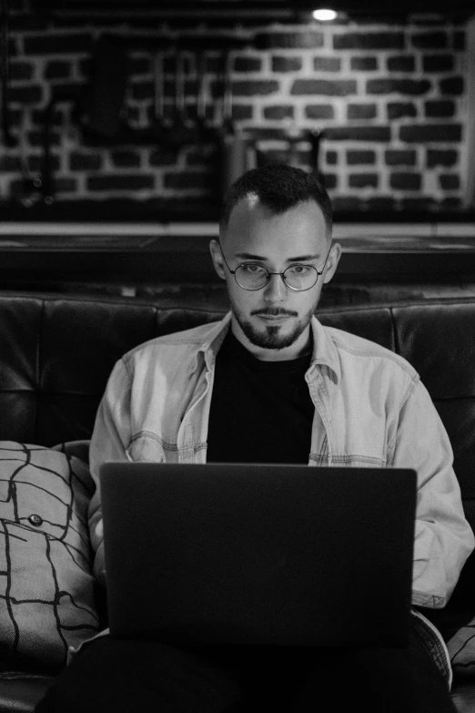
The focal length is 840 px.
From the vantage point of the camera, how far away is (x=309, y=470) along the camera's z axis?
3.23 ft

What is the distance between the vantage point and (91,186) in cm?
405

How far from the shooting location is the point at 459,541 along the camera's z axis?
4.59ft

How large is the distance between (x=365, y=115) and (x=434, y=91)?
1.09ft

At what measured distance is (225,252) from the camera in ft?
5.06

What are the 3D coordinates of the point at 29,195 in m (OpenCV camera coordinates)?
(-0.99, -0.76, 4.00)

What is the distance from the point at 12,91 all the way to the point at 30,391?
2.64 m

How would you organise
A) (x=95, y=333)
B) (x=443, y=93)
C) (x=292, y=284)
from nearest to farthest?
(x=292, y=284) → (x=95, y=333) → (x=443, y=93)

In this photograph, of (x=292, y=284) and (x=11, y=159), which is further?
(x=11, y=159)

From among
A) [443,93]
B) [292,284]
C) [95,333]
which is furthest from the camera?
[443,93]

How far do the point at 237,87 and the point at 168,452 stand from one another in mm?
2791

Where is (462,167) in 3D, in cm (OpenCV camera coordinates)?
(106, -89, 396)

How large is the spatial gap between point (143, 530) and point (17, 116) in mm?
3393

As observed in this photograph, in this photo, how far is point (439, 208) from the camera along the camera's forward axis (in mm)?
3779

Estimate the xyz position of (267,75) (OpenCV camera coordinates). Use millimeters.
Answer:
(141, -1304, 3908)

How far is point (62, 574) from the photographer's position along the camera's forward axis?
54.7 inches

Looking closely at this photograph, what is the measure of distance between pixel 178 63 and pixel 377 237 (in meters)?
1.92

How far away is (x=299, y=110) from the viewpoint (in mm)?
3908

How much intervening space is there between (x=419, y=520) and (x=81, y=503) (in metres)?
0.62

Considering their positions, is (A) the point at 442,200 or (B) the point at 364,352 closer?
(B) the point at 364,352

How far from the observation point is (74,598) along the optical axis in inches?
54.2

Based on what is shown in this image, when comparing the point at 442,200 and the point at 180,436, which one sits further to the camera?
the point at 442,200

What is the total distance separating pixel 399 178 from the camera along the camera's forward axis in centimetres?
398
